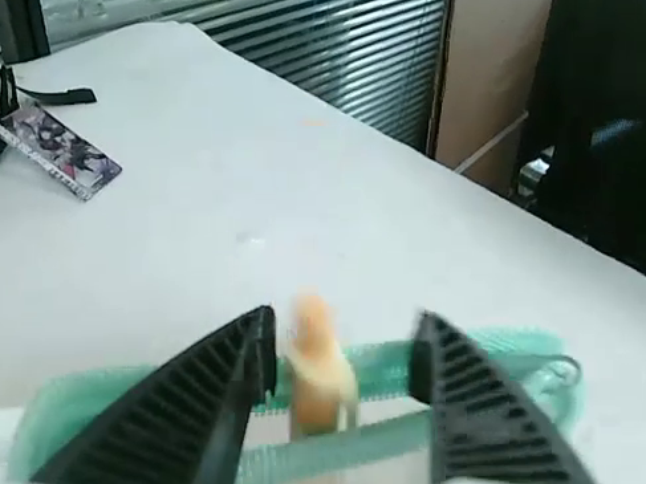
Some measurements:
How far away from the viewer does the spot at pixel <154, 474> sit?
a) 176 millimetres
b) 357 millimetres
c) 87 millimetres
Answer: c
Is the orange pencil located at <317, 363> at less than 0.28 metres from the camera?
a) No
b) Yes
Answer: b
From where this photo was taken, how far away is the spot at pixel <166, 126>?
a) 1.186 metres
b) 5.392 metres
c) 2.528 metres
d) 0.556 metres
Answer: d
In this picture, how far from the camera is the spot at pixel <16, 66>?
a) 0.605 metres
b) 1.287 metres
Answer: a
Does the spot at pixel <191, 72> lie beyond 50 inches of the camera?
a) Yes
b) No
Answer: b
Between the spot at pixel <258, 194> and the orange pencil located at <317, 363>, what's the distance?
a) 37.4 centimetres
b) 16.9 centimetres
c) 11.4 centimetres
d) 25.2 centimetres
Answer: a
